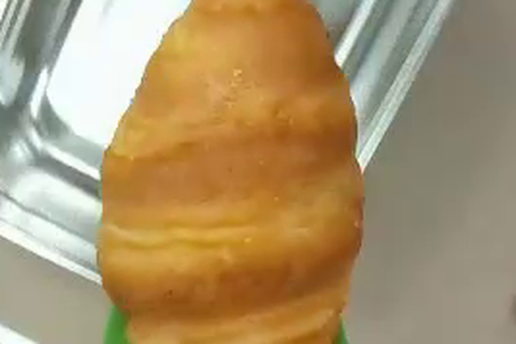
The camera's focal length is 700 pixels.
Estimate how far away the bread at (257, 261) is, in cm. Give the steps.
Physical span ≈ 4.3 cm
Endpoints: (98, 253), (351, 267)
Apparent span = √((351 - 98)² + (267 - 253)²) = 253 px
Depth = focal length × physical span / apparent span = 700 × 4.3 / 253 = 11.9 cm
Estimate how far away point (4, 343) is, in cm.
48.5
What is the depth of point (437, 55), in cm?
27.1
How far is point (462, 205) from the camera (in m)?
0.289
